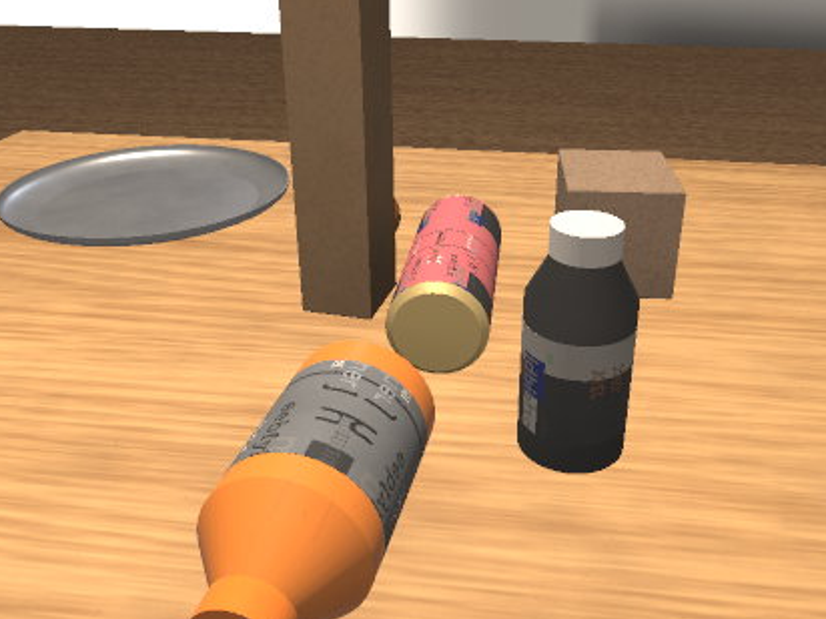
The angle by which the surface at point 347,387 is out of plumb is 80 deg.
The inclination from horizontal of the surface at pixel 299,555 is 51 deg.
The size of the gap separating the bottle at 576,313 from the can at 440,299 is 3.9 cm.
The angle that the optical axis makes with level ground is 28 deg.
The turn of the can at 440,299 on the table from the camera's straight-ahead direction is 9 deg.
